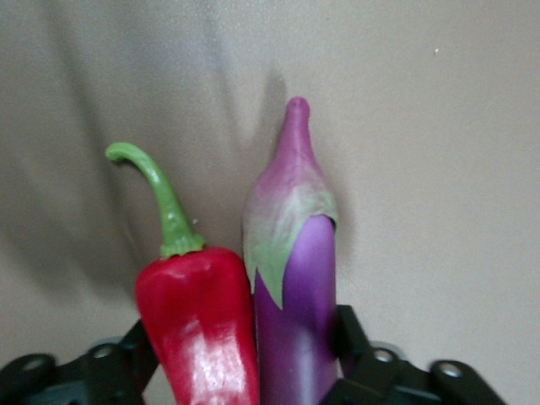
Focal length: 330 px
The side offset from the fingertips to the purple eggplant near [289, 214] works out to 1.6 centimetres to the right.
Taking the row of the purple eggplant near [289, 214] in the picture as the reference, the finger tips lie below it.
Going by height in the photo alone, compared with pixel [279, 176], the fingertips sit lower.
